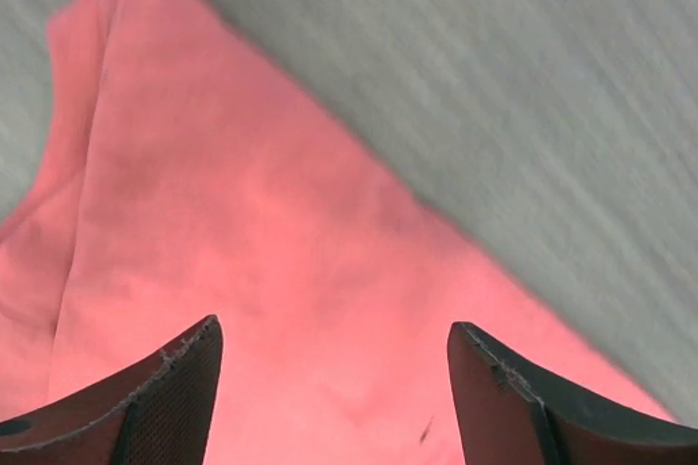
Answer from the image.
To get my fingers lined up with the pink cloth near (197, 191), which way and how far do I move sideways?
Left by 2.2 inches.
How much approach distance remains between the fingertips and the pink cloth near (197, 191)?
3.0 inches.
